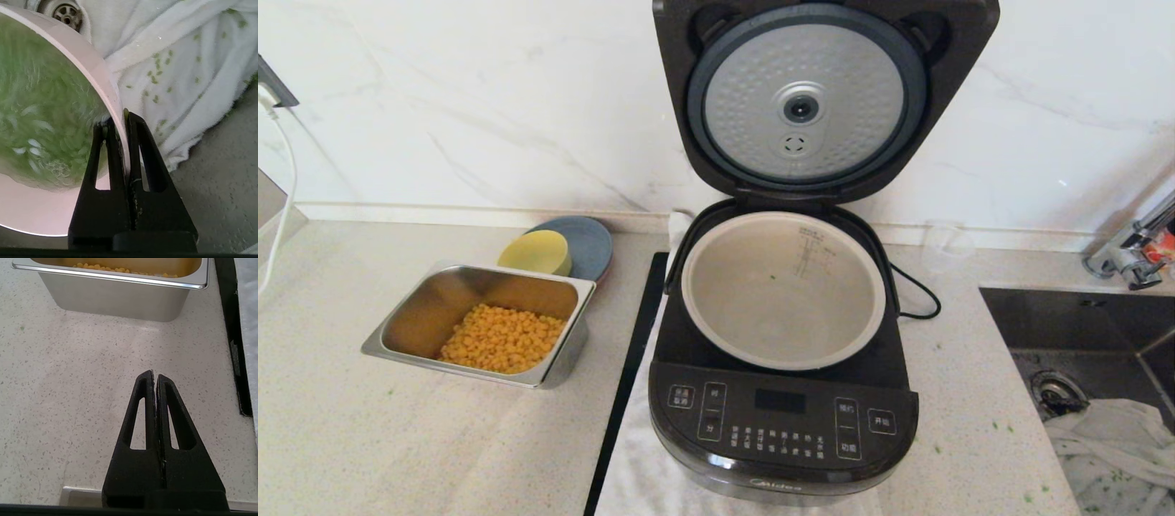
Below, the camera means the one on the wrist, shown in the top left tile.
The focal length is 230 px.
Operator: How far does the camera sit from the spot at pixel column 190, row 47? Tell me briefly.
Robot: 337 millimeters from the camera.
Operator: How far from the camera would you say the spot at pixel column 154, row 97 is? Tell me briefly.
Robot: Roughly 372 millimeters from the viewpoint.
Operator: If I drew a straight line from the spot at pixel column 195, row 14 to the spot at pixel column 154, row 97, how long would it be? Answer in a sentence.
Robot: My estimate is 125 millimeters.
